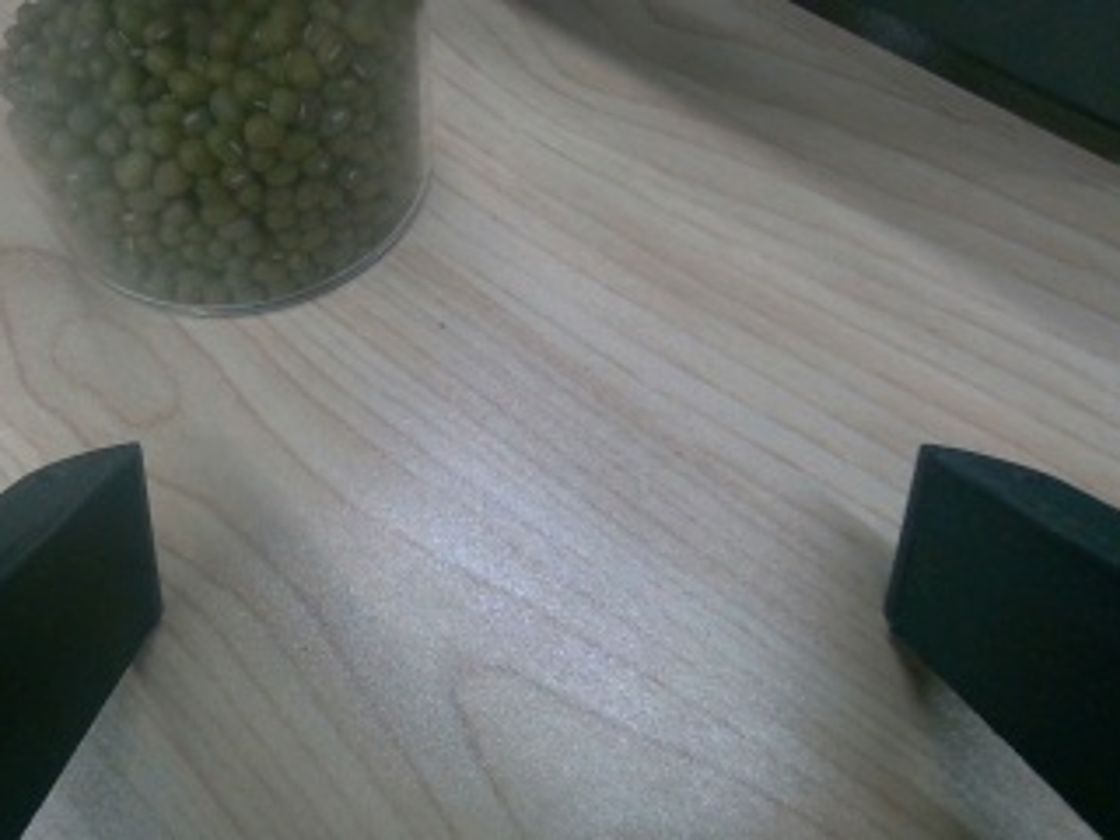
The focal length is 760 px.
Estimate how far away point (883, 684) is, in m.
0.09
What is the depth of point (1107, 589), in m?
0.06
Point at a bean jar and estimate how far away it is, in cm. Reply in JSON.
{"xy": [215, 120], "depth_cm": 9.0}
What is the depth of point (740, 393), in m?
0.11
